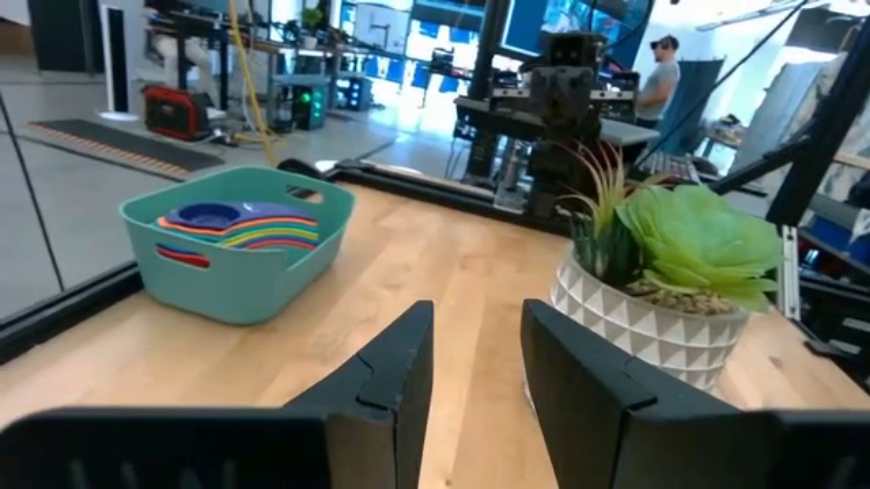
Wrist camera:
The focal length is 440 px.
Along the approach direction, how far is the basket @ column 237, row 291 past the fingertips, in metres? Approx. 0.216 metres.
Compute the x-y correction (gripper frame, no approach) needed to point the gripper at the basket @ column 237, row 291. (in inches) Go 6.6 inches left and 3.7 inches down.
